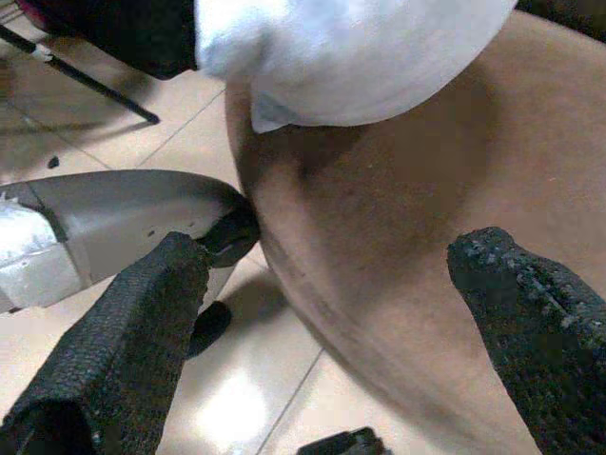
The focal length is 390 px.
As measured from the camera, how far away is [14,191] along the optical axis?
280 mm

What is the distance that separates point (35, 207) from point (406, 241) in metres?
0.294

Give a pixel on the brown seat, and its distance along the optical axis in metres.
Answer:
(409, 227), 0.346 metres

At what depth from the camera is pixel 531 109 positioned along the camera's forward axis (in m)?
0.401

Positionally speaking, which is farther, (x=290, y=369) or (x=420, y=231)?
(x=290, y=369)

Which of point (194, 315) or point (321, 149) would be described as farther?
point (321, 149)

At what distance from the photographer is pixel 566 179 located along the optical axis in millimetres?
362

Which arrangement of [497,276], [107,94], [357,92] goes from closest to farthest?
[497,276] < [357,92] < [107,94]

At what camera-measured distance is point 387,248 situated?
342 mm

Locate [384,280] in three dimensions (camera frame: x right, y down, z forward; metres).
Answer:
(0.071, 0.046, 0.336)

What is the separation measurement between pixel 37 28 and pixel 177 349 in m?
1.361

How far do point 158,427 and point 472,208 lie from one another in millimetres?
335

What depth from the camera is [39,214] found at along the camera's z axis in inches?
10.79

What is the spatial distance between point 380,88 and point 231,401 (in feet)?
1.736

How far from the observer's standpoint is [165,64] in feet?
3.149

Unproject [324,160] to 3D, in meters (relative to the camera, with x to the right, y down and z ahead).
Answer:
(0.021, -0.066, 0.378)

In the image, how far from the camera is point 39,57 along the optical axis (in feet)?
2.377

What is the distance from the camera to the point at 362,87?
211mm
